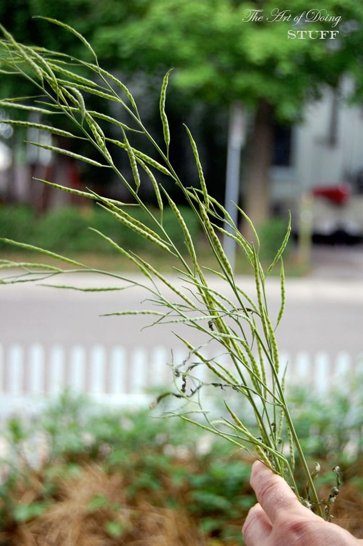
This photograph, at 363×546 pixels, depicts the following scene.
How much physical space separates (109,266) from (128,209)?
3.26ft

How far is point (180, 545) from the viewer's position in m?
1.48

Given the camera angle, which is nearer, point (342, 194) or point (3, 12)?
point (3, 12)

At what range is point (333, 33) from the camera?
214 cm

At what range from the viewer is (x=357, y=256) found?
32.8 feet

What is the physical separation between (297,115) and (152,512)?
6935 millimetres

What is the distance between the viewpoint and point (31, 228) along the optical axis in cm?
830

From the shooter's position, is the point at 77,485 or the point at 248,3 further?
the point at 248,3

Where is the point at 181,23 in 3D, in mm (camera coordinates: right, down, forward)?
(3, -2657, 6484)

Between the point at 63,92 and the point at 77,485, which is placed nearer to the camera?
the point at 63,92

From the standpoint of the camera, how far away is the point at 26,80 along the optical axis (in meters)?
7.23

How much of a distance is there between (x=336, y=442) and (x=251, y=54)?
5.12 meters

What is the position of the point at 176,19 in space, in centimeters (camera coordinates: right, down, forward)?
(-5, -272, 654)

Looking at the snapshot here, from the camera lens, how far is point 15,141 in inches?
408

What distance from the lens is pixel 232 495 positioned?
5.24ft

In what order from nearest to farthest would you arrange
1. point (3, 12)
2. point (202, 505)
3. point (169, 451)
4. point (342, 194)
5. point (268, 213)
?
1. point (202, 505)
2. point (169, 451)
3. point (3, 12)
4. point (268, 213)
5. point (342, 194)

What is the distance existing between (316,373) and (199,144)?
931 cm

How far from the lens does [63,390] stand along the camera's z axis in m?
2.06

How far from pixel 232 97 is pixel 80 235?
2.68 m

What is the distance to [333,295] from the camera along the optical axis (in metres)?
6.72

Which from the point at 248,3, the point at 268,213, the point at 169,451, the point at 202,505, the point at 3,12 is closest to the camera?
the point at 202,505

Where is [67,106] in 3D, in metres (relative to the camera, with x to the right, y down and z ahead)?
(-0.11, -0.17, 0.61)

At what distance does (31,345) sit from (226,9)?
3880 mm
